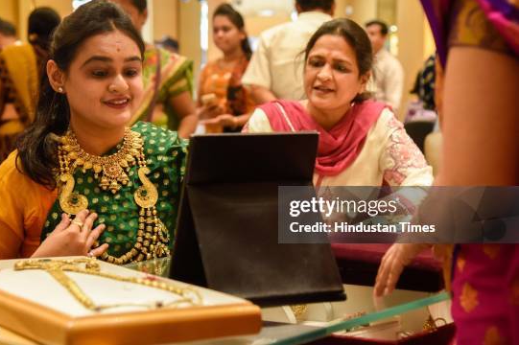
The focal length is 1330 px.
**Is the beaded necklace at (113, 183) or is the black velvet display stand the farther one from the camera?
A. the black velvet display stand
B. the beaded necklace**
B.

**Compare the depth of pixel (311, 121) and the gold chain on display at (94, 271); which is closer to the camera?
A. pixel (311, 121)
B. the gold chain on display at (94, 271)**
B.

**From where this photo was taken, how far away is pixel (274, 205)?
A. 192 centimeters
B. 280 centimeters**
A.

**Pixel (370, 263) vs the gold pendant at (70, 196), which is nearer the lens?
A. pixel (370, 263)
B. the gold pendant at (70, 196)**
A.

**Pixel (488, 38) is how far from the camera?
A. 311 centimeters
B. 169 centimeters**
B.

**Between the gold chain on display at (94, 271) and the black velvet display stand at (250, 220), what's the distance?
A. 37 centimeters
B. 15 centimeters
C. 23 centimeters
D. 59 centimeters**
C.

